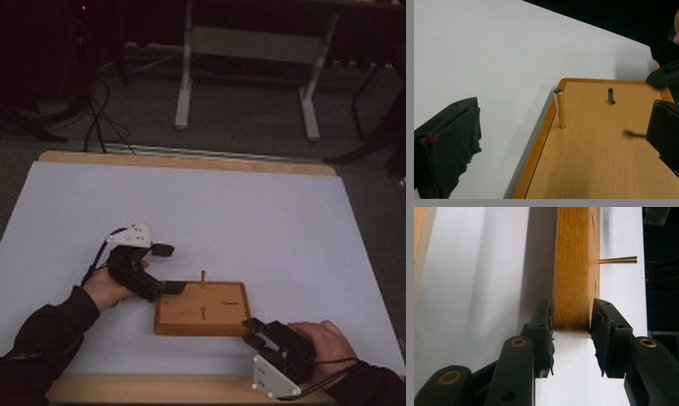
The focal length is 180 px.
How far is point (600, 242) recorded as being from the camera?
26.9cm

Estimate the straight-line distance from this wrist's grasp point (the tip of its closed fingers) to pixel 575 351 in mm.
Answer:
100

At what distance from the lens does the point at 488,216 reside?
129mm

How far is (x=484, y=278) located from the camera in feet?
0.407

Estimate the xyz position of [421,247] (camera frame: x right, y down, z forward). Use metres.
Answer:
(-0.066, -0.032, 0.098)

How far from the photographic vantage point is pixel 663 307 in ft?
4.904

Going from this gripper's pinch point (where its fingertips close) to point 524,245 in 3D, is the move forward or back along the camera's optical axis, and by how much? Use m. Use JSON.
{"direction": "forward", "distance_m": 0.041}

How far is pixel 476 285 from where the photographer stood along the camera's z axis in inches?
4.71

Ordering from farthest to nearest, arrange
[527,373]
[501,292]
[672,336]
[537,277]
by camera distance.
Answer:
1. [672,336]
2. [537,277]
3. [501,292]
4. [527,373]

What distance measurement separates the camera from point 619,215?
1.150ft

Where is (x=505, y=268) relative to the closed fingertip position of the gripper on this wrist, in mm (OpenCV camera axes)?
(-45, -35, 25)

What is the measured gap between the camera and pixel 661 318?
151.3 centimetres

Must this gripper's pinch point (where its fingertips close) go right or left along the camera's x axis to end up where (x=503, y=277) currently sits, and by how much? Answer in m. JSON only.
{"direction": "left", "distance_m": 0.045}

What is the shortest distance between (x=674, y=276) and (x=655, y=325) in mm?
442

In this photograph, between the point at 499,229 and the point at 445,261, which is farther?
the point at 499,229

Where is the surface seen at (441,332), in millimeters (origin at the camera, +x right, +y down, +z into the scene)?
(-58, 14, 102)

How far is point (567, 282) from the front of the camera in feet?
0.321

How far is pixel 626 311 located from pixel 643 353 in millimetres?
308

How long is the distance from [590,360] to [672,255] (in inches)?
63.33

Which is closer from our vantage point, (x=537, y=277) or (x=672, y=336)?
(x=537, y=277)

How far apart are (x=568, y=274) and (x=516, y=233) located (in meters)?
0.074

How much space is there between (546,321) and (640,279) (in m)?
0.440

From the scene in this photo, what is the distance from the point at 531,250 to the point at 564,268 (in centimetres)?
7.0

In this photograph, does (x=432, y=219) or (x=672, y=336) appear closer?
(x=432, y=219)

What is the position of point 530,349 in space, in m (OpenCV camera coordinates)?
(-0.006, 0.016, 0.065)

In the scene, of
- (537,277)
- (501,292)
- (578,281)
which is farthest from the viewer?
(537,277)

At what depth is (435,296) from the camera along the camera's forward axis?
101 mm
